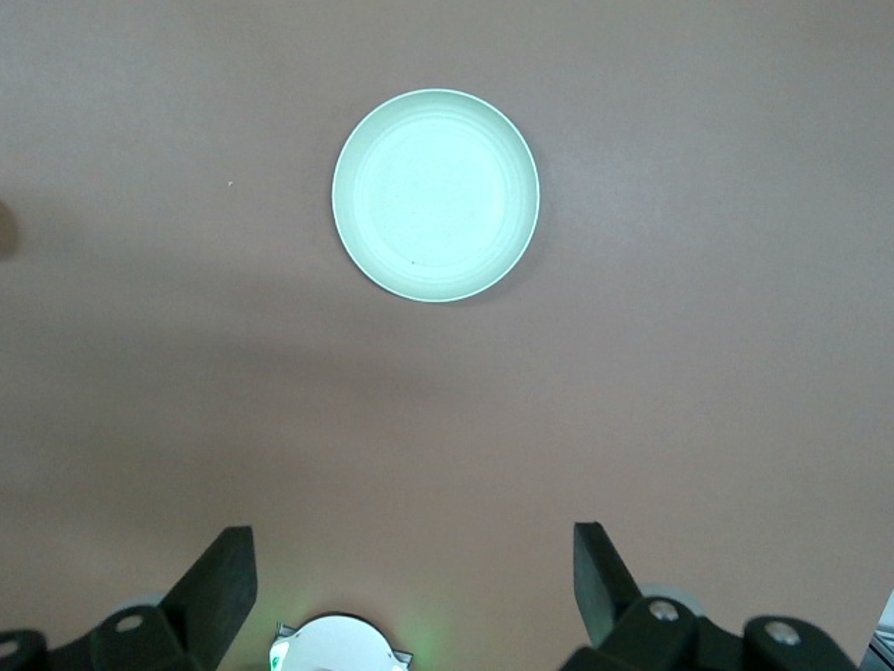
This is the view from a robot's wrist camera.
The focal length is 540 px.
camera to the pale green plate distance pls
Round it. The distance from the camera to the pale green plate comes out to 0.60 meters.
Can I get the width of the pale green plate? Round it. Side to side, the width of the pale green plate is about 0.23 meters.
